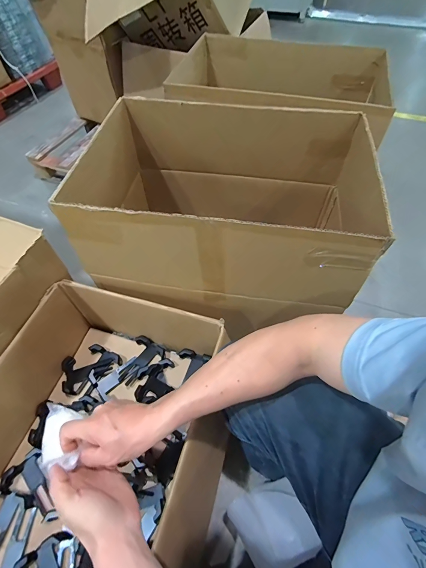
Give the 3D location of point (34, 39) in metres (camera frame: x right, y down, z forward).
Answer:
(-1.048, -1.436, 1.748)

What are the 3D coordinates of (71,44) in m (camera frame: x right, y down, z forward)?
(-0.561, -0.953, 1.184)

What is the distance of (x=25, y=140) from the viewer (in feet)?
5.83

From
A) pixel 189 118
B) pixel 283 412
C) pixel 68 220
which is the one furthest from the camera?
pixel 189 118

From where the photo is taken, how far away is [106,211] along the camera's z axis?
19.42 inches

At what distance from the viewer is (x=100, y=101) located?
1.34 meters

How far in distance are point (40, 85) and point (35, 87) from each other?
32 mm

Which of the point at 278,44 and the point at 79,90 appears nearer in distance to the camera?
the point at 278,44

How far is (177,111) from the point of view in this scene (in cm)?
71.6

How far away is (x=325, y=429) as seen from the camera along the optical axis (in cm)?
41.7

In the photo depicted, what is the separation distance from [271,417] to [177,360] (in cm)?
36.4

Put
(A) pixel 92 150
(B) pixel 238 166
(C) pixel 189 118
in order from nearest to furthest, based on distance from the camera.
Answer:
1. (A) pixel 92 150
2. (C) pixel 189 118
3. (B) pixel 238 166

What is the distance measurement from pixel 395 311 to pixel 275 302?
0.65 meters

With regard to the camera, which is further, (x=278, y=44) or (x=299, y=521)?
(x=278, y=44)

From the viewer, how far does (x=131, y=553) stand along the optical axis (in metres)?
0.32

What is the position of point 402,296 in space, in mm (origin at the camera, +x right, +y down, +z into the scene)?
(680, 44, 1067)

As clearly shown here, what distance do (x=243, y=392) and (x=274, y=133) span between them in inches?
24.53

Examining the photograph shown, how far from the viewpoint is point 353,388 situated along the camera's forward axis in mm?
302

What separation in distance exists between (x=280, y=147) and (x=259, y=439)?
2.202 ft

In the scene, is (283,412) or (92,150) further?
(92,150)

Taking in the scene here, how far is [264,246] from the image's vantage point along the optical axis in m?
0.50

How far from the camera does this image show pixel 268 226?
0.46 m

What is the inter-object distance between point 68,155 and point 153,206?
26.51 inches
